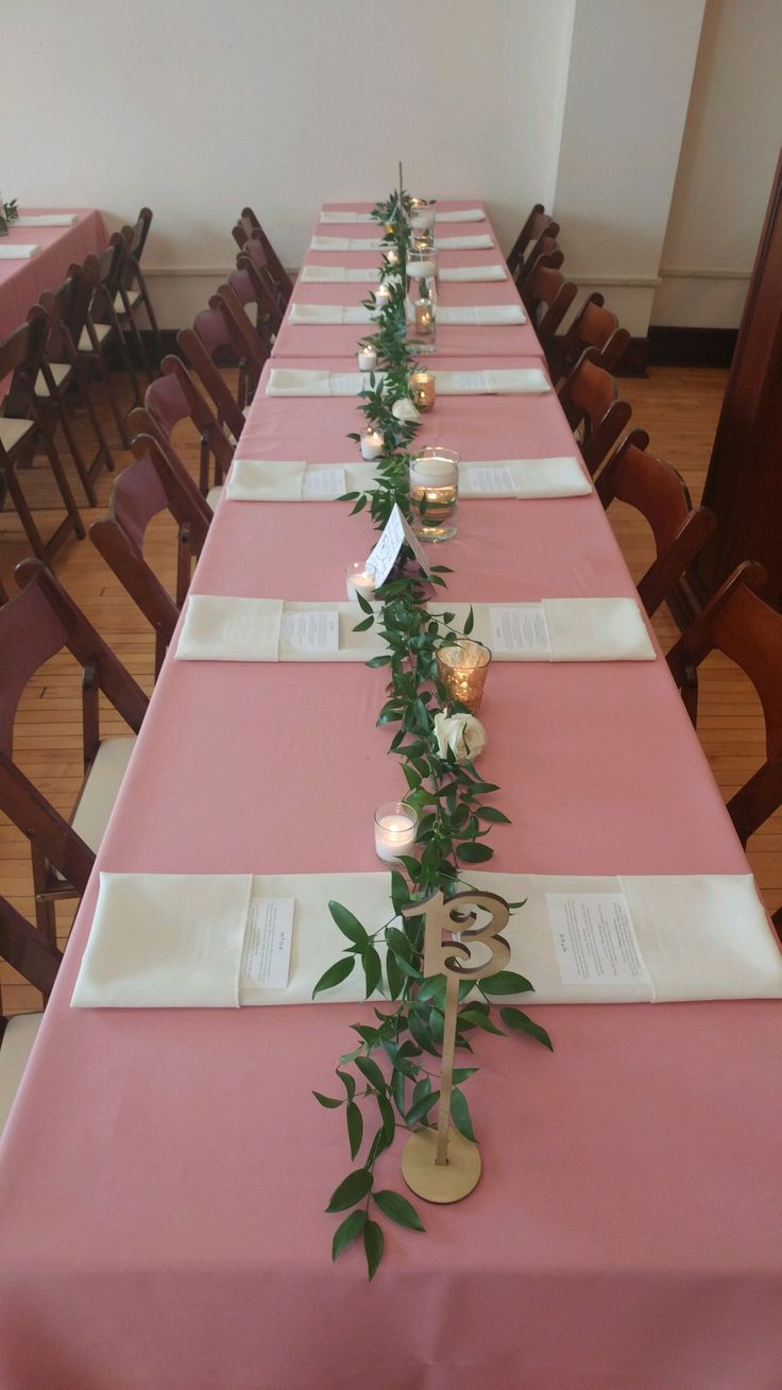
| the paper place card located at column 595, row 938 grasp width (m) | 0.10 |
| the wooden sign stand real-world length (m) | 0.28 |
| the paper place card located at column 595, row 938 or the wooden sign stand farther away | paper place card |
